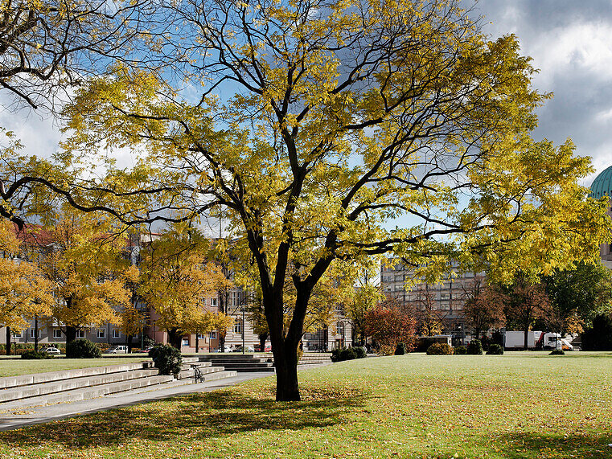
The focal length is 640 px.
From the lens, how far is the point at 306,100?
621 inches

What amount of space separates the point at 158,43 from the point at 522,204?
881cm

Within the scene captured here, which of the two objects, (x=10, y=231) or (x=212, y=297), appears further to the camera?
(x=212, y=297)

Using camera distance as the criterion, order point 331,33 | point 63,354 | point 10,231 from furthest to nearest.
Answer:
point 63,354
point 10,231
point 331,33

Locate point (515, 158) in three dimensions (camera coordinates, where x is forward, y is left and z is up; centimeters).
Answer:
(1452, -485, 164)

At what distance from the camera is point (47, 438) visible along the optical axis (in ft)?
38.3

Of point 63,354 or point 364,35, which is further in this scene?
point 63,354

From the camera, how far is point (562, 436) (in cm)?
1107

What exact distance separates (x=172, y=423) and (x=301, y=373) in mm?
14416

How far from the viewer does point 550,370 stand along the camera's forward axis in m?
27.9

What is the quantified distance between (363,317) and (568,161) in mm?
49336

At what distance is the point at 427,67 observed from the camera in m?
14.7

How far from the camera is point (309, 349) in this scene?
76.4m

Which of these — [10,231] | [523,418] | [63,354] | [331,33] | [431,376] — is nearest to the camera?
[523,418]

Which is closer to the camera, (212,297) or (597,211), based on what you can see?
(597,211)

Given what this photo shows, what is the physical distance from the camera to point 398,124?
15730mm

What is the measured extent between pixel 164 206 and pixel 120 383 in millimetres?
10320

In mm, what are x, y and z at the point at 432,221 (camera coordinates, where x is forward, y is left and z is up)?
(15819, -3155, 204)

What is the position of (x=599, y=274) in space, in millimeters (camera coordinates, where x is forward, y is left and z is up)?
(77772, -36232, -5549)

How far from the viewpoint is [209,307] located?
7508cm

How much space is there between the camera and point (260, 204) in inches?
550

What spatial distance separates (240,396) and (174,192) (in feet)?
23.6

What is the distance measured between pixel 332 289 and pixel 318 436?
101 feet
